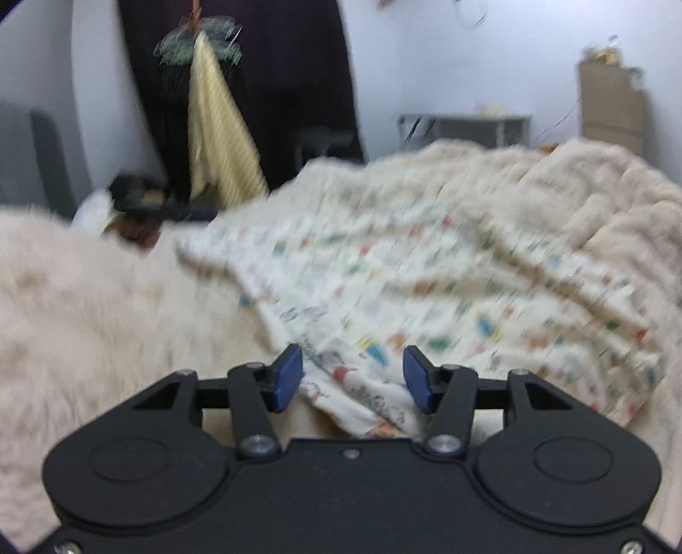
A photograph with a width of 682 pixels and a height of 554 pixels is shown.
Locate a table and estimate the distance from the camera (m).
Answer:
(465,126), 2.066 m

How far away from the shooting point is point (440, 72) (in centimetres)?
217.7

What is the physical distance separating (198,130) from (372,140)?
5.304 feet

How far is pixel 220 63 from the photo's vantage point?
4.211ft

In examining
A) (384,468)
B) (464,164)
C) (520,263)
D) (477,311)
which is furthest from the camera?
(464,164)

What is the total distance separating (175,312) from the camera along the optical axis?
0.171m

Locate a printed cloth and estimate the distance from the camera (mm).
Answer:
(426, 290), 256 mm

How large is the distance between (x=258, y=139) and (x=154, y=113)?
0.660m

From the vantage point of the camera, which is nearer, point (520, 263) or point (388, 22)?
point (520, 263)

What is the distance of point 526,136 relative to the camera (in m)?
1.807

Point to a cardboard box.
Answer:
[612, 107]

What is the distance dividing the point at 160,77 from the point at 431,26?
7.079ft

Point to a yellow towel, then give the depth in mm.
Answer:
(222, 141), 1385 mm

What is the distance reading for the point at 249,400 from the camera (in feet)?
0.231

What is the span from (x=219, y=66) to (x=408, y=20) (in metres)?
1.916

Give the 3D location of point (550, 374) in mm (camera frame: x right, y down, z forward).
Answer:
(138, 67, 183)

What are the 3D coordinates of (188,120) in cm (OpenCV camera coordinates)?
(-85.1, -81.7, 133.4)

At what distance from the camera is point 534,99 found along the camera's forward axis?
5.394 feet

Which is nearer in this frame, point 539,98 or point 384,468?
point 384,468

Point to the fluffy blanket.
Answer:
[85,307]

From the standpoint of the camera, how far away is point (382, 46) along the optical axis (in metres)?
2.303

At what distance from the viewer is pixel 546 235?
41.6 centimetres
